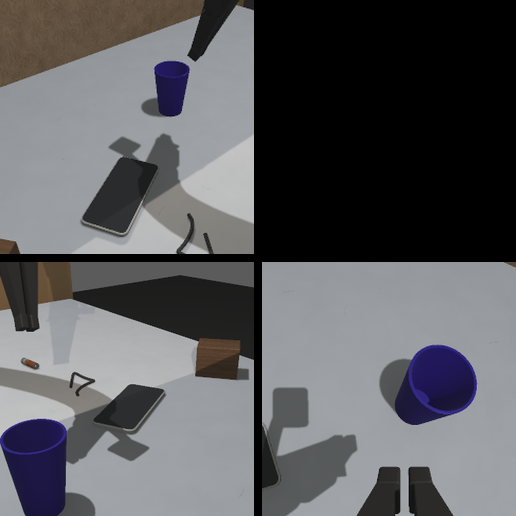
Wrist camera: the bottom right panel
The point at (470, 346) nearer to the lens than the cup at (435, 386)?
No.
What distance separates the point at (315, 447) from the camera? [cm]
29.6
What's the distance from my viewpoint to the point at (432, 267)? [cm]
42.3
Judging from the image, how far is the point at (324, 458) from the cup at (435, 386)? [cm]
15.0
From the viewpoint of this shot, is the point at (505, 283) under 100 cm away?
Yes.
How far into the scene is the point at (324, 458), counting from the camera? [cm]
29.4
